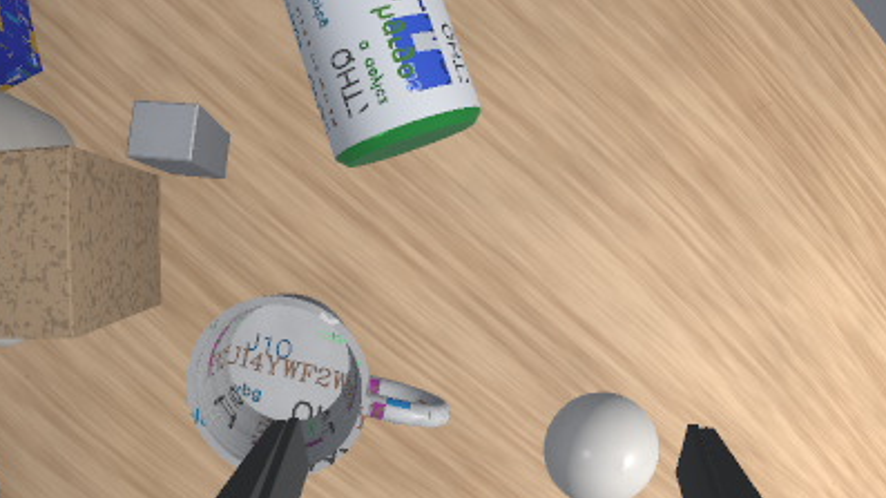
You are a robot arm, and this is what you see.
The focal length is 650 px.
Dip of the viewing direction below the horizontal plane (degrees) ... 81
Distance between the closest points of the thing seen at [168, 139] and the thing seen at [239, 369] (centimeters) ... 5.5
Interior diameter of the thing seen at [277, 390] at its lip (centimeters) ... 6.6
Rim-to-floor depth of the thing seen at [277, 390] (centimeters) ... 5.8
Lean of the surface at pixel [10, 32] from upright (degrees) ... 0
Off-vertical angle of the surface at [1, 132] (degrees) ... 0
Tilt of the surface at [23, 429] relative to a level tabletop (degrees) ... 0
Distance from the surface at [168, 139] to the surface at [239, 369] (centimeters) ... 12.0
